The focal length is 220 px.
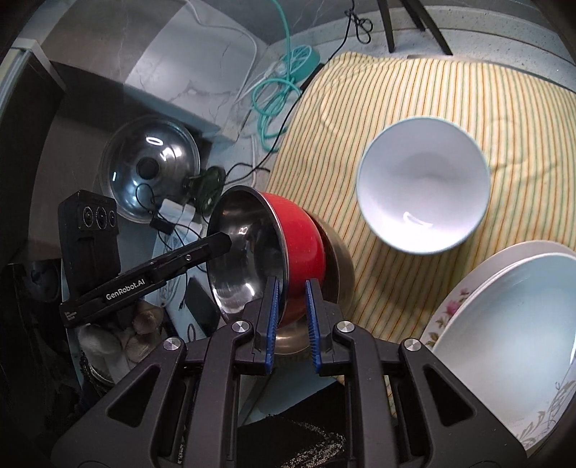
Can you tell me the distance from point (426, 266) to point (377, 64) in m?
0.28

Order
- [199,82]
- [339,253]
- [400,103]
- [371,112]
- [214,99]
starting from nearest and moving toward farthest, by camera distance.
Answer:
[339,253] → [400,103] → [371,112] → [199,82] → [214,99]

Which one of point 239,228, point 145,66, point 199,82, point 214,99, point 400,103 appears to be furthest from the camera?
point 214,99

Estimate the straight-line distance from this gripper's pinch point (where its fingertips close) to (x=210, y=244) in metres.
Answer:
0.08

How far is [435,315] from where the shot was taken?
5.34 inches

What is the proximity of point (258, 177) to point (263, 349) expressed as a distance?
0.37m

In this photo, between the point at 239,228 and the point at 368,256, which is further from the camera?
the point at 368,256

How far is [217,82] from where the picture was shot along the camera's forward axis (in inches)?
17.03

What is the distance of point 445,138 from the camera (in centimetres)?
13.2

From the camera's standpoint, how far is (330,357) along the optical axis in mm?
66

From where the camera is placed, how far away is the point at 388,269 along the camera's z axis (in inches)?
7.70

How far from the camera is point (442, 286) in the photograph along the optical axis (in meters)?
0.16

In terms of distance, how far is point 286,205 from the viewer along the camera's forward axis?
0.14m

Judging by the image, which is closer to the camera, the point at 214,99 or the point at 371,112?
the point at 371,112

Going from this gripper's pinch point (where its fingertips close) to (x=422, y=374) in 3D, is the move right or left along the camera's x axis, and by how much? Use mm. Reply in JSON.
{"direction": "right", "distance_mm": 41}

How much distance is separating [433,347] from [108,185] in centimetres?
74.6

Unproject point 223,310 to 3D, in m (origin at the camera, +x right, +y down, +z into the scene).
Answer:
(-0.054, 0.068, 0.171)

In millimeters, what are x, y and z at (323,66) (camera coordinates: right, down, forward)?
(63, -290, 320)

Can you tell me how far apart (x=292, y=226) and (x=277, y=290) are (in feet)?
0.12

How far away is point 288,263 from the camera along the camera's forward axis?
0.11m

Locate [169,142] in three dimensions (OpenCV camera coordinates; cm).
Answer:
(-33.9, -24.5, 53.4)

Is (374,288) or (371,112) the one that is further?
(371,112)

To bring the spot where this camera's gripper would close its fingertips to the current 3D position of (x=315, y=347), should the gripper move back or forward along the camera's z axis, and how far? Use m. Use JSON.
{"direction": "back", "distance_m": 0.057}

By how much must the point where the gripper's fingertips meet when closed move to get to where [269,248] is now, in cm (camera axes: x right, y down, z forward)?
(-1.6, -2.0, 5.2)

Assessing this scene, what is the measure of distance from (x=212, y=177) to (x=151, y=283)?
432mm

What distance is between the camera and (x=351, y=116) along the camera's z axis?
25.8 cm

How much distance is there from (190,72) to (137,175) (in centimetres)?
30.3
